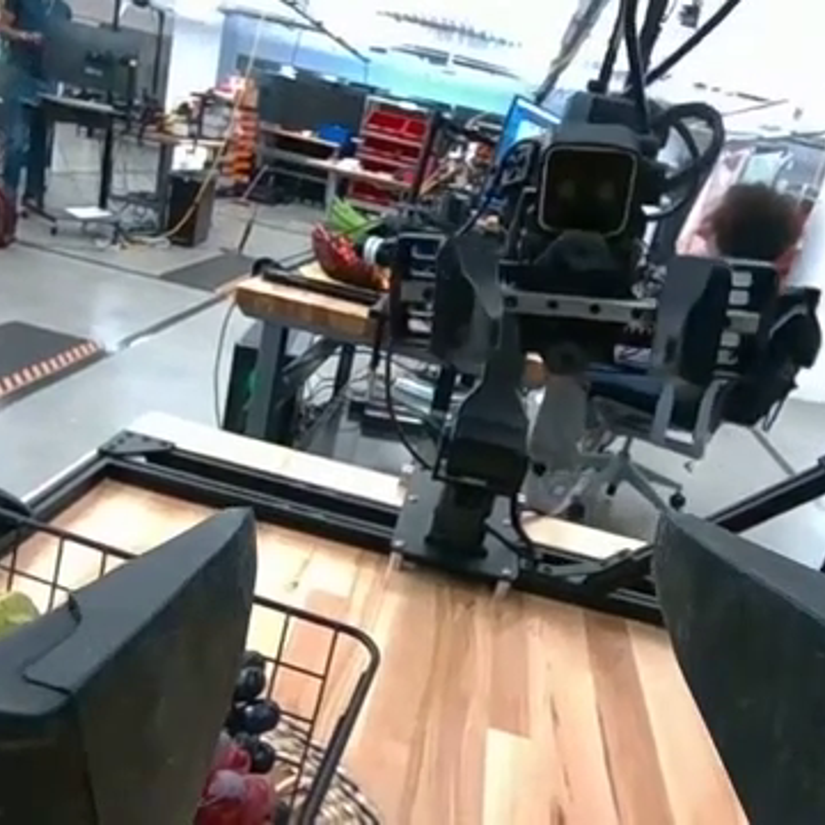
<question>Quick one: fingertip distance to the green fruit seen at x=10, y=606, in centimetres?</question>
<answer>Around 30.9 cm</answer>
